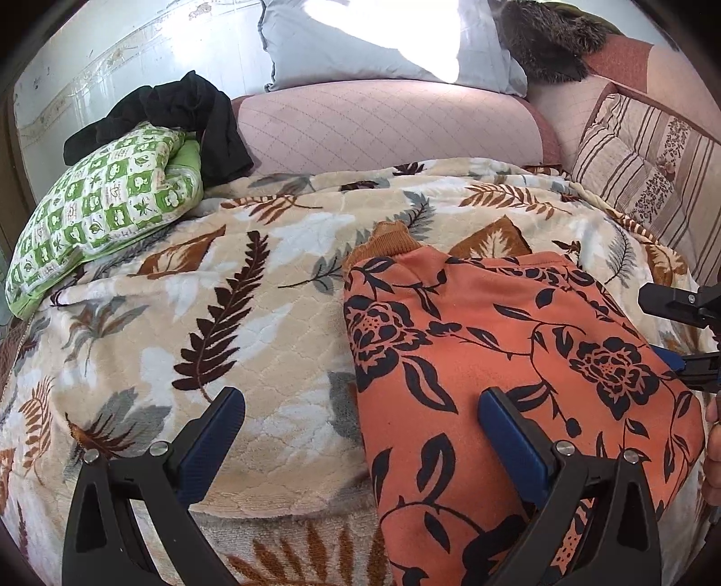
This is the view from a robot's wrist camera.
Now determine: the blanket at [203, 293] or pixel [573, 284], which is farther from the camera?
blanket at [203, 293]
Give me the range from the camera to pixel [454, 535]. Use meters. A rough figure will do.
0.07
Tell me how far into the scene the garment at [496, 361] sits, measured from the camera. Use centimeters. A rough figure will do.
13
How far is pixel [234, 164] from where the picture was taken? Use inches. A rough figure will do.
15
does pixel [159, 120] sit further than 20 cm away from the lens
Yes.
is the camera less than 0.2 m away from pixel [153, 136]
No.
